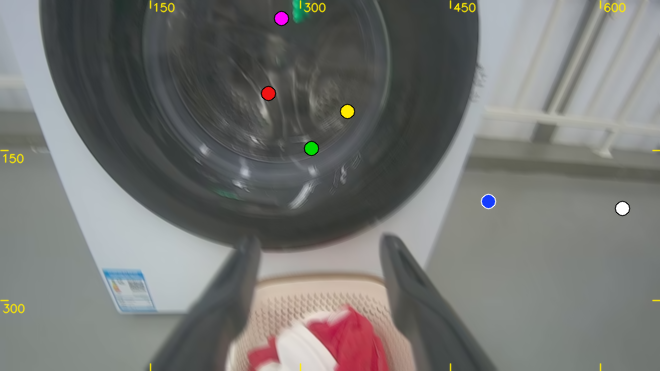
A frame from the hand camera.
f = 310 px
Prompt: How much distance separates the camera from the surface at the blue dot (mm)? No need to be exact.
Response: around 1080 mm

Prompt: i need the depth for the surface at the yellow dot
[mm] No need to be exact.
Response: around 424 mm

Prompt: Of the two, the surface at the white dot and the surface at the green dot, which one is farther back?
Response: the surface at the white dot

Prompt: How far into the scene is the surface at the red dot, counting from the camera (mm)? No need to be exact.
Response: around 429 mm

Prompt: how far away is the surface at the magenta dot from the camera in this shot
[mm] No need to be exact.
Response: around 372 mm

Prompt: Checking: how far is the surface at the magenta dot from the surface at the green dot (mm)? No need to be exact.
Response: around 172 mm

